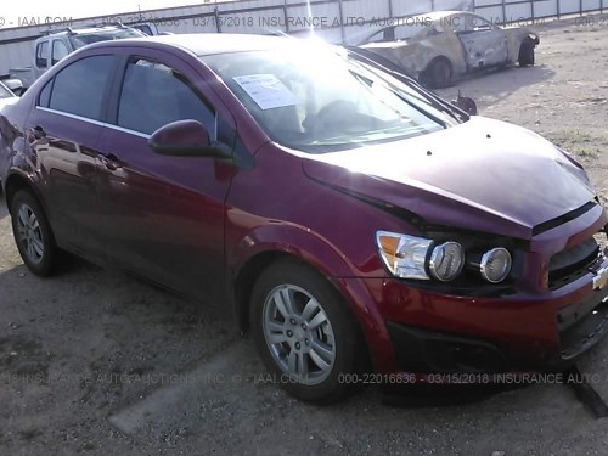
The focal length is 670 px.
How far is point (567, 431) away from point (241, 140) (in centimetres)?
199

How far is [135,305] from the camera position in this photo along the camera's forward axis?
4467 mm

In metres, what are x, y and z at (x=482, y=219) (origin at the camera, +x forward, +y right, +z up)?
(2.73, 0.74, 0.04)

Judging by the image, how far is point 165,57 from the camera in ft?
12.3

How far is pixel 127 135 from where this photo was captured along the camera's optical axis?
12.6ft

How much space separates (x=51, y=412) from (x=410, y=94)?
107 inches

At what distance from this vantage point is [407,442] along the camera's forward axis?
2.88m

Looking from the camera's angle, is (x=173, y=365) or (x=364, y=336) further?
(x=173, y=365)

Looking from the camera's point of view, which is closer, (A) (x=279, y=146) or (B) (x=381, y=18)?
(A) (x=279, y=146)

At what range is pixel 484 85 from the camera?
1331cm

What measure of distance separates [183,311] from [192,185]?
3.89 ft

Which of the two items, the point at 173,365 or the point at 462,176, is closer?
the point at 462,176

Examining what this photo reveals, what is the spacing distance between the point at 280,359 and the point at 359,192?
3.11ft

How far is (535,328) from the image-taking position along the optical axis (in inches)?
106

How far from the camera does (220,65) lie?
360 cm

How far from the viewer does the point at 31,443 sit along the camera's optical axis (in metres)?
3.14

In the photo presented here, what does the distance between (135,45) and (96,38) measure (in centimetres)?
976

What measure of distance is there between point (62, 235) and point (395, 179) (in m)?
2.69

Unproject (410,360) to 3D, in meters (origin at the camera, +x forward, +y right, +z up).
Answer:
(2.72, 0.44, -0.54)

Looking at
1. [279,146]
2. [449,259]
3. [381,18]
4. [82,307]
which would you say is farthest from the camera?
[381,18]

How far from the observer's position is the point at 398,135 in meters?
3.52

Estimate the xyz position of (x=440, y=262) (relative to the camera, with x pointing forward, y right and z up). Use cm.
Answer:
(266, 55, -14)

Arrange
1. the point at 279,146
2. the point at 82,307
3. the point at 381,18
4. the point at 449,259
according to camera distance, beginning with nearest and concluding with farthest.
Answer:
the point at 449,259 < the point at 279,146 < the point at 82,307 < the point at 381,18
